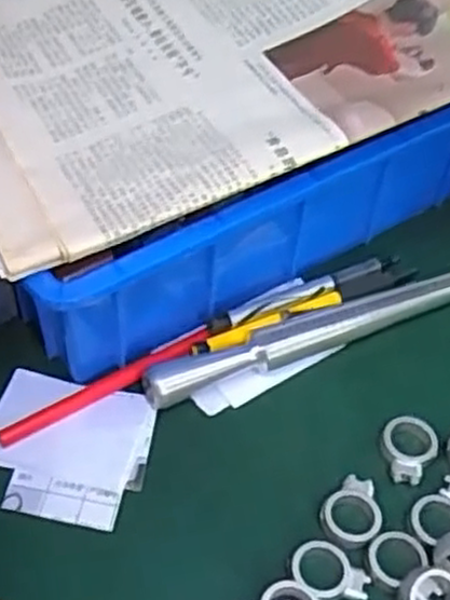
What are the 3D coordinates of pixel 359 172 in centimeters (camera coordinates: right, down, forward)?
(6.7, -6.4, 41.1)

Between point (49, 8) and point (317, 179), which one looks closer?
point (317, 179)

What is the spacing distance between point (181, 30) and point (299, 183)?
113 mm

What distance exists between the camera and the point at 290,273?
1.488 feet

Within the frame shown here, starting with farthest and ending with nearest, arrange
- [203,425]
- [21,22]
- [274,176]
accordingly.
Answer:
[21,22] → [203,425] → [274,176]

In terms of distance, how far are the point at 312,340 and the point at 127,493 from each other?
0.124 meters

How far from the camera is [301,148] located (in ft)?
1.199

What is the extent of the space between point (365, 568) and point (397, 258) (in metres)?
0.188

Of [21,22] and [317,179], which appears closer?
[317,179]

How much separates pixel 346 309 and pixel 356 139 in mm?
94

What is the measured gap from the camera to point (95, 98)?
40.0 centimetres

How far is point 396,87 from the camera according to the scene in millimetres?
389

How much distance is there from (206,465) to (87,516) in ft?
0.207

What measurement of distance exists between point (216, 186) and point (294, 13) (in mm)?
129

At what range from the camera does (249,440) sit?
394mm

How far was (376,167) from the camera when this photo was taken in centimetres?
41.8

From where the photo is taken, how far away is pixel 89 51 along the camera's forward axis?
42.3 centimetres

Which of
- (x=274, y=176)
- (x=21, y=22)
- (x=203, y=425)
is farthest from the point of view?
(x=21, y=22)

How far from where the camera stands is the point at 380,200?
1.475ft

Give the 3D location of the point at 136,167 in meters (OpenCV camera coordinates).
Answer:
(-0.041, -0.060, 0.365)

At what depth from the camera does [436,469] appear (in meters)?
0.384

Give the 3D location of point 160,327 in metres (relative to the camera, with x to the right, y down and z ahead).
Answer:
(-0.035, 0.015, 0.421)
